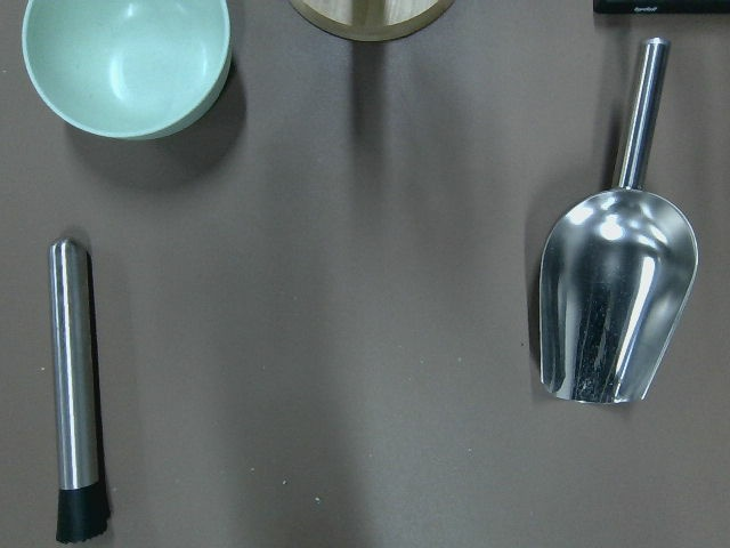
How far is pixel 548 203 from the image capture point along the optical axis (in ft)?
1.230

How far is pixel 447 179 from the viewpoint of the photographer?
0.378 meters

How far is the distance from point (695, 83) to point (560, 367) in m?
0.224

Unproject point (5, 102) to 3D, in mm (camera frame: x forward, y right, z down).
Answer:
(392, -270, -127)

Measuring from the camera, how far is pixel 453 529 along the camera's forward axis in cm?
37.1

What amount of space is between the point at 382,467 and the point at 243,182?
0.747 ft

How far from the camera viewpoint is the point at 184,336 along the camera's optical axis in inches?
15.03

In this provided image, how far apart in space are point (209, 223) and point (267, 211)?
0.142 feet

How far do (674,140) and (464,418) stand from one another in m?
0.246

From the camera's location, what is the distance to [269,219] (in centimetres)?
38.2

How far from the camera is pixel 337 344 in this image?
378mm

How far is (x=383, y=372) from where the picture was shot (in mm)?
376

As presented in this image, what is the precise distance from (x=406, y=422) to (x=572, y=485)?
0.123 meters

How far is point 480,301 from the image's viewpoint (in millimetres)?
375

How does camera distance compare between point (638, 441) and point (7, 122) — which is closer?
point (638, 441)

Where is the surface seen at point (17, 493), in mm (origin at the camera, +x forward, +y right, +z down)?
(382, -254, 161)

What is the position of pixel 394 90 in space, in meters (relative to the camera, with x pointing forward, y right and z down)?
(0.382, 0.020, -0.131)

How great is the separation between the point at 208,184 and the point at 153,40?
112mm

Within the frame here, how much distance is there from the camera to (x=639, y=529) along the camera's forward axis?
0.366 metres
